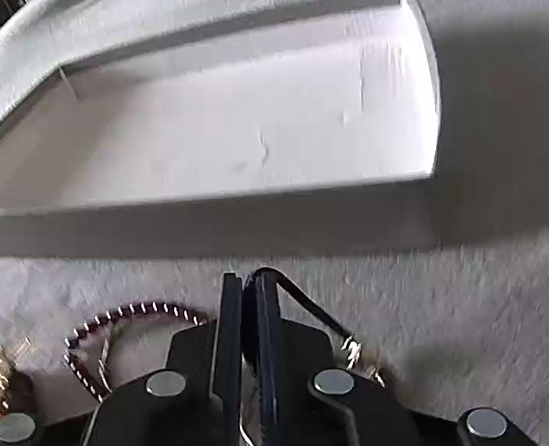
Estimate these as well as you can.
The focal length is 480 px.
### Along the camera's depth axis, how much farther is the spot at pixel <347, 248> than the spot at pixel <212, 391> in m?
about 0.100 meters

### Compute the depth of the spot at pixel <433, 24> in camera coordinates. Give it in m.
about 0.316 meters

### Which has the larger distance to the camera, the spot at pixel <38, 59> or the spot at pixel <274, 252>?
the spot at pixel <38, 59>

